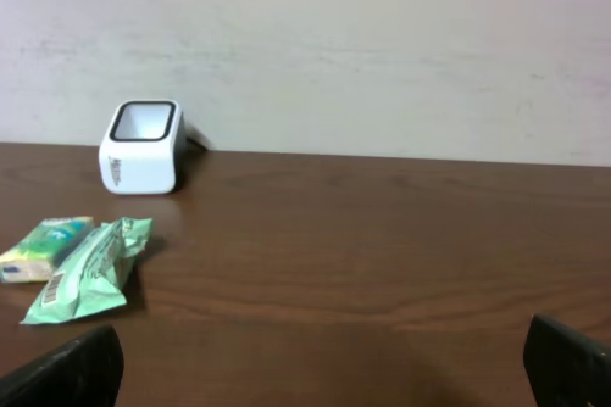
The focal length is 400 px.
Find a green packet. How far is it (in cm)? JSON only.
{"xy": [82, 290], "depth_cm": 29.8}
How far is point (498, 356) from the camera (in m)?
0.290
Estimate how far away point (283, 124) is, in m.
0.578
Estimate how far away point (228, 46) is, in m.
0.525
